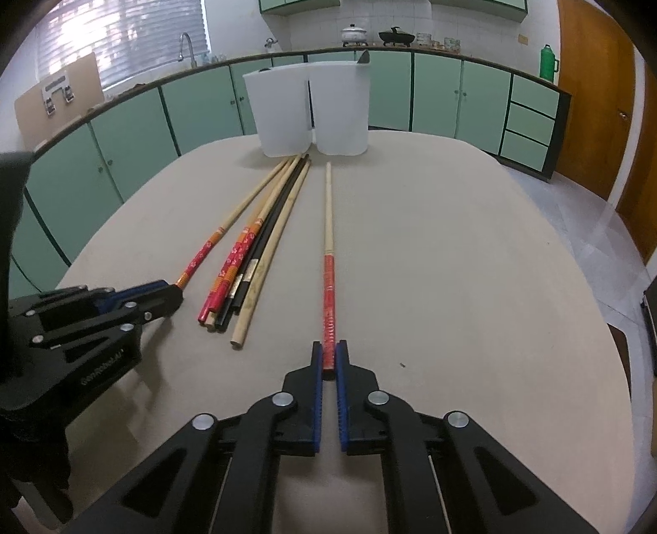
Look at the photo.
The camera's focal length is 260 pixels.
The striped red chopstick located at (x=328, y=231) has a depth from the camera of 19 centimeters.
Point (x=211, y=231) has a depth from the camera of 22 centimeters.
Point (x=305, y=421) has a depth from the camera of 7 centimeters.
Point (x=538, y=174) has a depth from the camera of 140 centimeters.
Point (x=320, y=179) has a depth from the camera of 26 centimeters.
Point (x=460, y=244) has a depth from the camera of 18 centimeters.
